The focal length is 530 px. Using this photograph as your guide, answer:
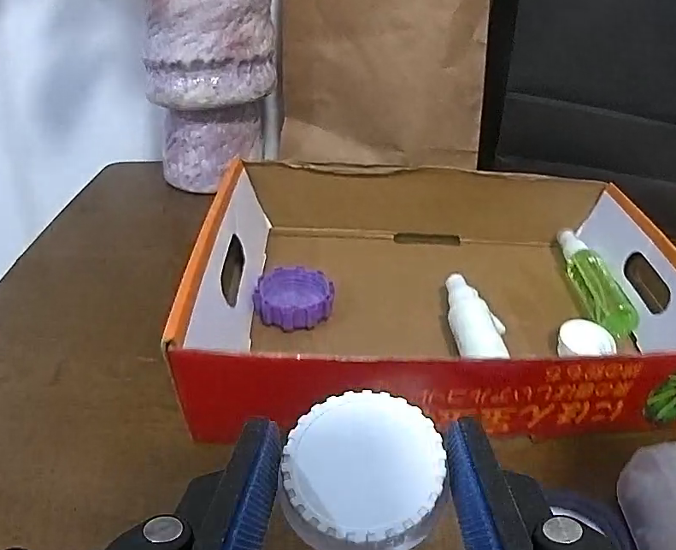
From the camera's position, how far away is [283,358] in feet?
0.749

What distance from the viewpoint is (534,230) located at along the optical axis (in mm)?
451

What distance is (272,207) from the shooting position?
43.7 cm

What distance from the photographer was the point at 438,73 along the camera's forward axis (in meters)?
0.478

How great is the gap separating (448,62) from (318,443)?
45.0 cm

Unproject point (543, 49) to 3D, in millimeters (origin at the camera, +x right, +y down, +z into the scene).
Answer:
(184, -206, 420)

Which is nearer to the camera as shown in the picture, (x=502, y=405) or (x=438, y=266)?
(x=502, y=405)

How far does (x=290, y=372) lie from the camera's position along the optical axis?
9.16 inches

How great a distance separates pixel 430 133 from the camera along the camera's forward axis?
0.504 m

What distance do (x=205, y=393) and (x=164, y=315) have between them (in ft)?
0.437

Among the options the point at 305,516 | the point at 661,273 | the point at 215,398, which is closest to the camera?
the point at 305,516

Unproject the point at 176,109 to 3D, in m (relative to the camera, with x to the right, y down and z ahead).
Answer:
(-0.157, -0.160, 0.477)

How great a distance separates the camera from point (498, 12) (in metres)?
0.448

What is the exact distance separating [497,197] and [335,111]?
0.620 feet

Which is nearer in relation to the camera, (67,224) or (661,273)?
(661,273)

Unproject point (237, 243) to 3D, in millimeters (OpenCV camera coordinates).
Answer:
(-69, -22, 357)

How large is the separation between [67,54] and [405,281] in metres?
0.492

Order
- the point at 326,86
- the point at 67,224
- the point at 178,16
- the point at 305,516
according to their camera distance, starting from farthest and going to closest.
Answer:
the point at 326,86 > the point at 67,224 > the point at 178,16 > the point at 305,516

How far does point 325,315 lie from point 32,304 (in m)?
0.230

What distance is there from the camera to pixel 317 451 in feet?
0.359

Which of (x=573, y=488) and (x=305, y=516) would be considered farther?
(x=573, y=488)

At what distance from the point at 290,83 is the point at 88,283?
0.282 metres

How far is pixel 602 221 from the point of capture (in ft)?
1.385
